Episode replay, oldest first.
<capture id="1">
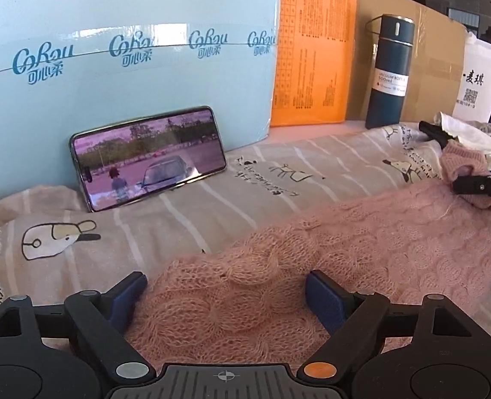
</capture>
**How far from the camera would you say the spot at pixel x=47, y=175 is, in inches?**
9.7 inches.

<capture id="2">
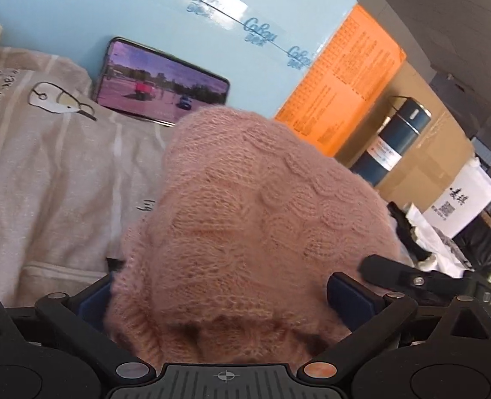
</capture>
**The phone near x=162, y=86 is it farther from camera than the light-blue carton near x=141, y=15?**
Yes.

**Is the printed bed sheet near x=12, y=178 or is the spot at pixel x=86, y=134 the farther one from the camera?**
The spot at pixel x=86, y=134.

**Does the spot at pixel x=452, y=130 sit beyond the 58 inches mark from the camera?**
No.

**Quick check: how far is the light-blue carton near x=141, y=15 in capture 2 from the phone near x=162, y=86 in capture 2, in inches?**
3.2 inches.

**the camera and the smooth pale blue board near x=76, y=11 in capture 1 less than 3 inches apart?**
No.

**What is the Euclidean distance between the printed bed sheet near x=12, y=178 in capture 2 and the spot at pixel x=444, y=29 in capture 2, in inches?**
199.2 inches.

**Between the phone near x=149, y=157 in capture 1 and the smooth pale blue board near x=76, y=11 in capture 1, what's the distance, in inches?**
6.2 inches.

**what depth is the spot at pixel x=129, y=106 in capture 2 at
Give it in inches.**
11.8 inches.

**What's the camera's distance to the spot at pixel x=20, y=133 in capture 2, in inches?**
6.7 inches.

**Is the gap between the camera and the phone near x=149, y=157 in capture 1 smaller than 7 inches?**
No.

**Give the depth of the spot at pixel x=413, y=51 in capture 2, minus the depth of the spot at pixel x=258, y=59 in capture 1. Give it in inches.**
176.0 inches.

